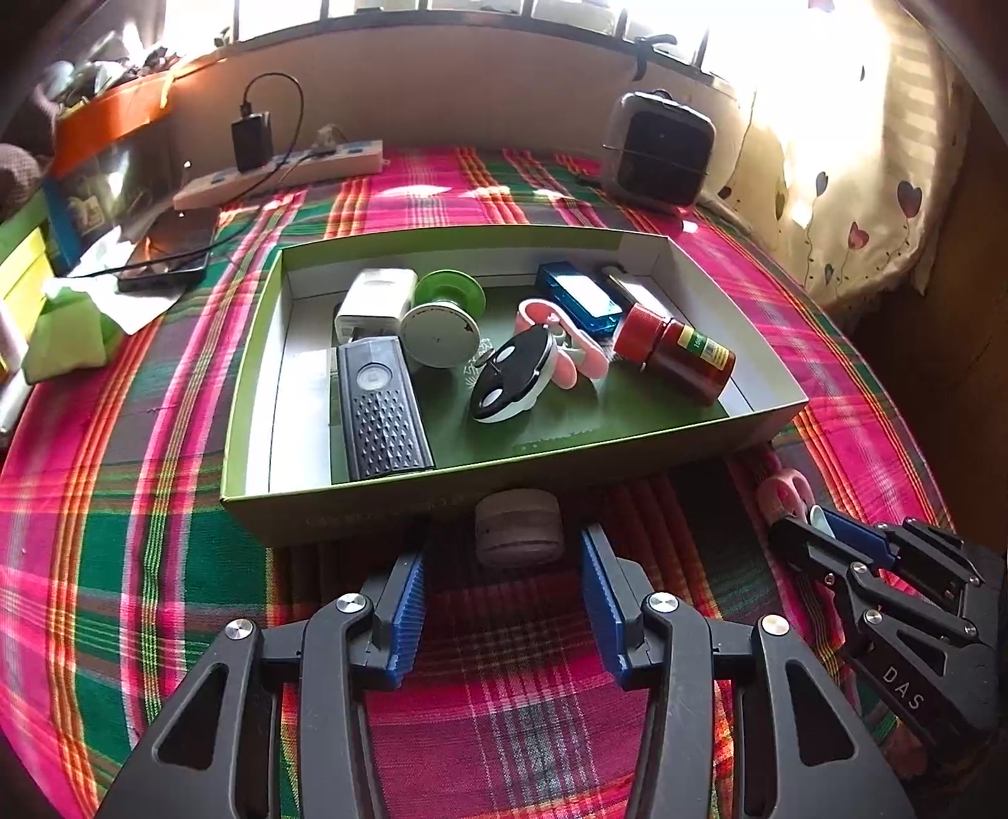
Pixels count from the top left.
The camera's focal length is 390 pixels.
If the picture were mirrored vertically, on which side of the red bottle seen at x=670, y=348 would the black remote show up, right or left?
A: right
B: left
B
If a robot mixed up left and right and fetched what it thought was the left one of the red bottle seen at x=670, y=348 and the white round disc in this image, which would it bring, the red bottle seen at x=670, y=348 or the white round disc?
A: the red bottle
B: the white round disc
A
